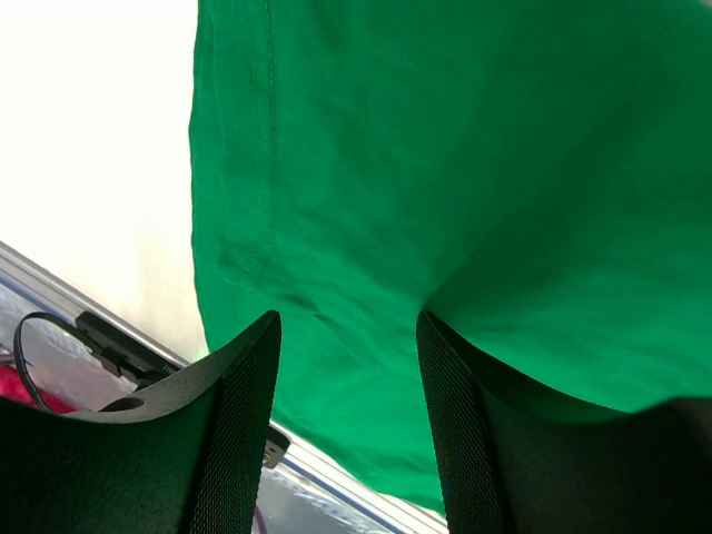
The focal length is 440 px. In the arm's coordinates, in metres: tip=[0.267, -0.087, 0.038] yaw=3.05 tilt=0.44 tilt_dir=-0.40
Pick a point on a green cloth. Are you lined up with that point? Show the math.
Green cloth: pixel (493, 164)
Spot straight below the gripper: (372, 281)
Gap right in the image ≈ 0.034 m
Gap up in the image ≈ 0.059 m
Image right, in the arm's axes = (cos(yaw), sin(yaw)) = (cos(3.05), sin(3.05)) = (-0.996, 0.091)
Image up, in the arm's axes = (-sin(yaw), cos(yaw)) = (-0.091, -0.996)
Move = gap right · image right + gap up · image up = 0.034 · (-0.996, 0.091) + 0.059 · (-0.091, -0.996) = (-0.039, -0.056) m
Target = tip + move = (0.267, -0.087) + (-0.039, -0.056) = (0.228, -0.143) m
Distance to move = √((-0.039)² + (-0.056)²) = 0.068 m
Lined up (within 0.02 m)? 0.068 ≥ 0.02, so no
